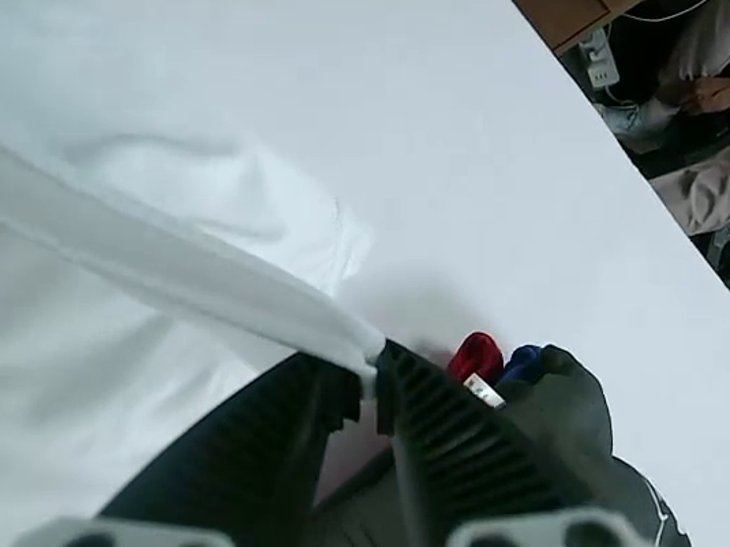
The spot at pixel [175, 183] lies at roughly 26.0 centimetres from the camera.
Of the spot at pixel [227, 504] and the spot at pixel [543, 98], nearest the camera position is the spot at pixel [227, 504].
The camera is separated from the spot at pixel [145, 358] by 23.3 centimetres.
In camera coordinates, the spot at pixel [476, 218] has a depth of 34.4 centimetres.
